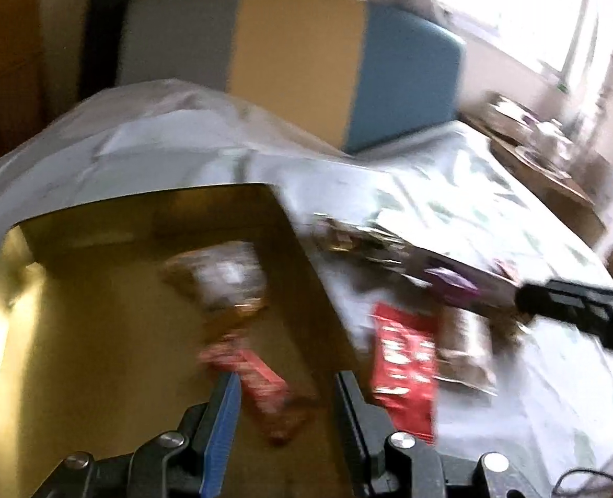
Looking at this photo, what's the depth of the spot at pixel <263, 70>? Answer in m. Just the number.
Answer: 0.854
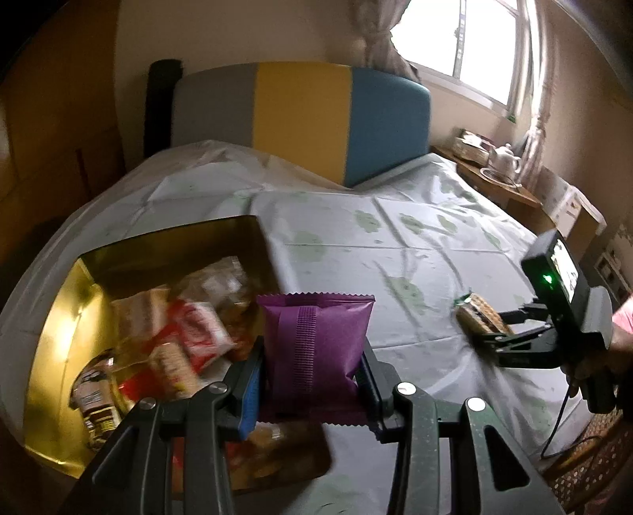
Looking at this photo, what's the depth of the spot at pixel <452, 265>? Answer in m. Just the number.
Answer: 0.350
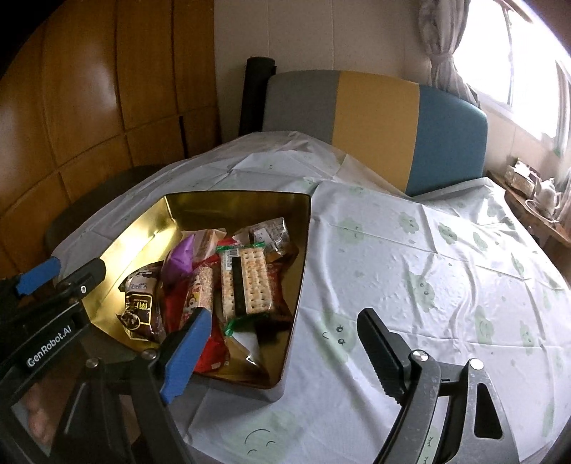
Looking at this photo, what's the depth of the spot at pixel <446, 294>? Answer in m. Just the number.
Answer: 0.245
